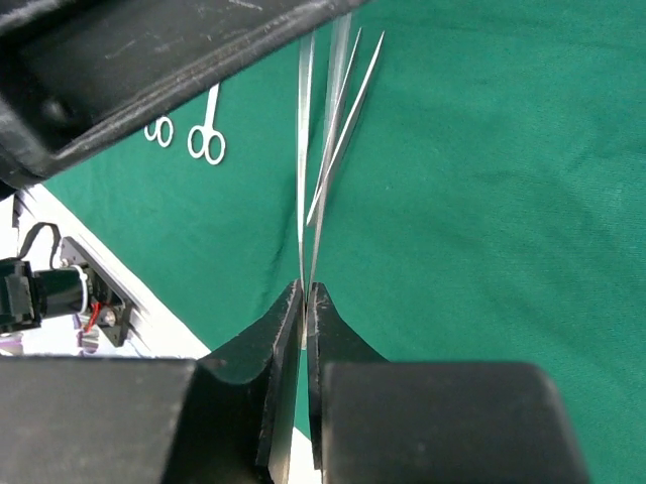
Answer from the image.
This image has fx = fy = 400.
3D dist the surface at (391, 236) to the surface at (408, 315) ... 5.0 cm
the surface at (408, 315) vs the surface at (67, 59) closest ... the surface at (67, 59)
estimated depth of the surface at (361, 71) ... 25.3 cm
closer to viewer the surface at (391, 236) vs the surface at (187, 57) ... the surface at (187, 57)
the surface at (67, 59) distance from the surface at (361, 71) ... 20.6 cm
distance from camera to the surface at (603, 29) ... 17.6 cm
